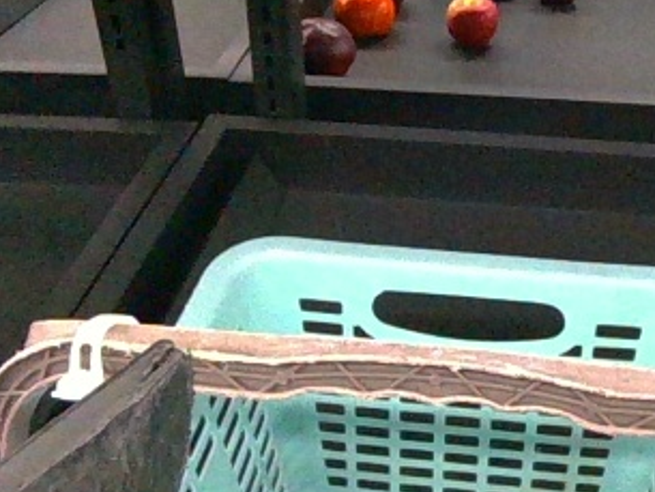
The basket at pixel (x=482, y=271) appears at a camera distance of 47 cm.
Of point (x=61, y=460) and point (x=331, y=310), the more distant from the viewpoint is point (x=331, y=310).
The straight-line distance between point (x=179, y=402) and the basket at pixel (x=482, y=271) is 38 cm.
